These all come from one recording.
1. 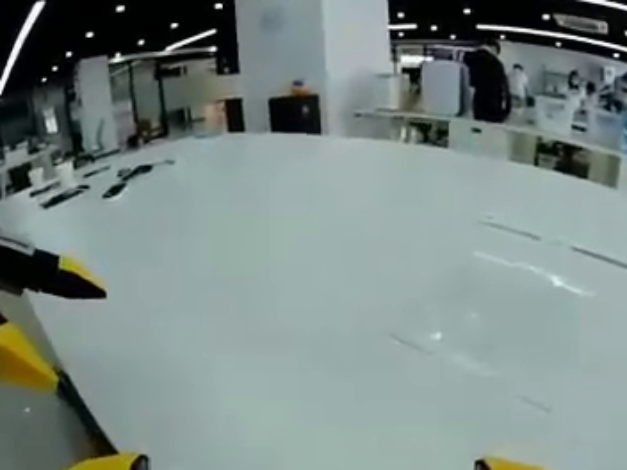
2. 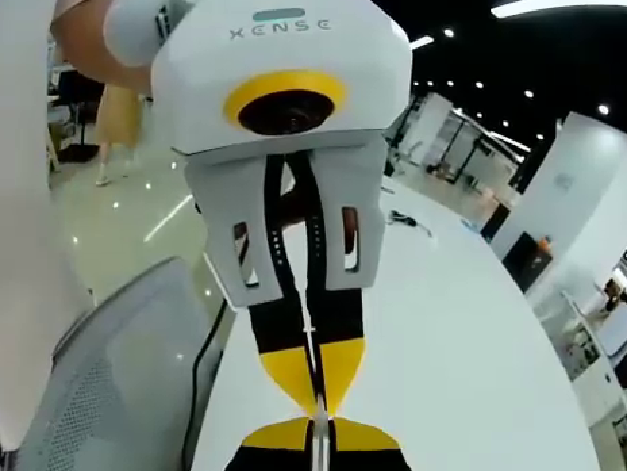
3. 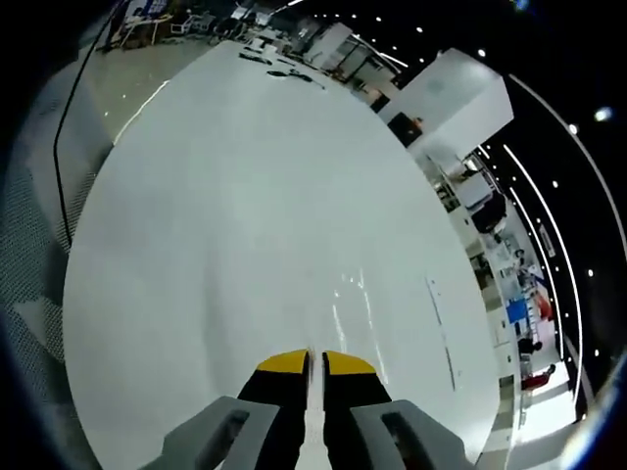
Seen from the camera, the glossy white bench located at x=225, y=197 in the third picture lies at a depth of 22.1 centimeters.
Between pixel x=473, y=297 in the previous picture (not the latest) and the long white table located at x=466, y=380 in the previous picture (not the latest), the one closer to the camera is the long white table located at x=466, y=380 in the previous picture (not the latest).
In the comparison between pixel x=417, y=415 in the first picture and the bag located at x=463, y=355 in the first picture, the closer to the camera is pixel x=417, y=415 in the first picture.
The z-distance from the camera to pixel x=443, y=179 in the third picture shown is 235.8 centimeters.
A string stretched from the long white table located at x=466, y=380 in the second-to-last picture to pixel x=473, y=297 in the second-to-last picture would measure 40.2 centimeters.
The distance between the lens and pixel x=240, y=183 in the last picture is 24.2 centimeters.
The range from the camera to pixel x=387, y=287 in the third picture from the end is 40.1 centimeters.
